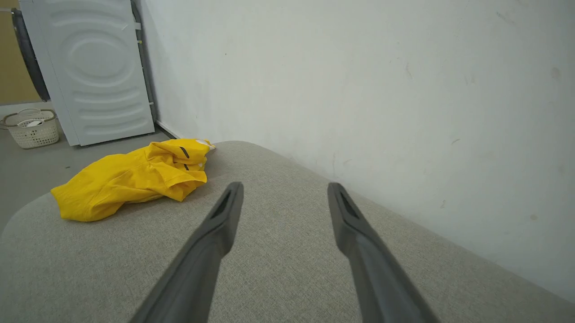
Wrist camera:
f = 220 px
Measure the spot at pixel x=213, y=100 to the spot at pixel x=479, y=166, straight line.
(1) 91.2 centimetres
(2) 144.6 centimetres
(1) 91.2 centimetres
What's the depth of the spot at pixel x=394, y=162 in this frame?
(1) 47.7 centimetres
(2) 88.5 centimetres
(1) 47.7 centimetres
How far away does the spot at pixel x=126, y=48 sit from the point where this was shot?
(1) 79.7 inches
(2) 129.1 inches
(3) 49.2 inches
(3) 49.2 inches
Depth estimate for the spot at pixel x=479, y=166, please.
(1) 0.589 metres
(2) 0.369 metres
(2) 0.369 metres
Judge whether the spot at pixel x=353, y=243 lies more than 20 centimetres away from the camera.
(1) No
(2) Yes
(1) No
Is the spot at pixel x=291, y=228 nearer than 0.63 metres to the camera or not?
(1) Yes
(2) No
(1) Yes
